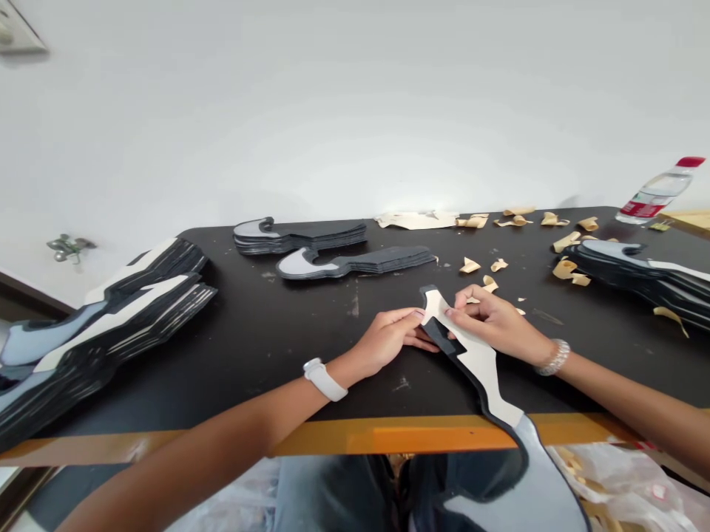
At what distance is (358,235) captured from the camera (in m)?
0.55

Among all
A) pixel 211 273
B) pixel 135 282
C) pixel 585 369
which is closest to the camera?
pixel 585 369

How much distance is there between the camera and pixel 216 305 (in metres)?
0.41

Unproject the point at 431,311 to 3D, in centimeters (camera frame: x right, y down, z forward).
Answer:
(9.8, 7.6, 29.6)

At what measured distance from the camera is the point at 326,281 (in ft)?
1.46

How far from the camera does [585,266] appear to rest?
0.41 m

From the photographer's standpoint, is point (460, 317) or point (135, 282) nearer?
point (460, 317)

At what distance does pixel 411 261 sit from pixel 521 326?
9.69 inches

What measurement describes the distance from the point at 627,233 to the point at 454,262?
52.1 centimetres

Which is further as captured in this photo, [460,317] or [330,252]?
[330,252]

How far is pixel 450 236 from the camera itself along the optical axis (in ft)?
1.87

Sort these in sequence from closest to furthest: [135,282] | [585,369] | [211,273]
[585,369]
[135,282]
[211,273]

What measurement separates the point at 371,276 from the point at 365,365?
0.758 ft

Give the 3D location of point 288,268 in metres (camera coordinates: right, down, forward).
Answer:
(-0.122, 0.006, 0.441)

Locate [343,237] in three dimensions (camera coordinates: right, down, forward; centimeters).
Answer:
(-2.5, -8.6, 53.8)

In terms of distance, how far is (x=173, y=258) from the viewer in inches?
17.50

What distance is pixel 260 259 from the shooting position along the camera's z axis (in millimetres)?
535

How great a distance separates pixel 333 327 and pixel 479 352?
0.19 m

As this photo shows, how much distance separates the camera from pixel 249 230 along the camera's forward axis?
0.55 m

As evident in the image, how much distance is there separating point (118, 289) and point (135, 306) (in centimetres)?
6.8

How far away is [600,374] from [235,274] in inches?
21.90

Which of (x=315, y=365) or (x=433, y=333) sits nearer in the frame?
(x=315, y=365)

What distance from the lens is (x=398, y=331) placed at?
257mm
